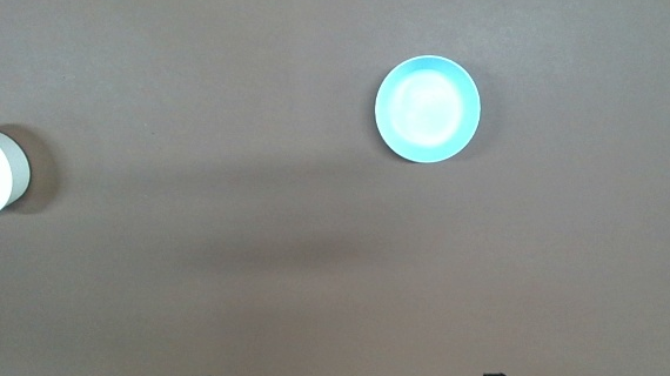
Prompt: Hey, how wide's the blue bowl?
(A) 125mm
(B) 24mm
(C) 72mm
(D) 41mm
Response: A

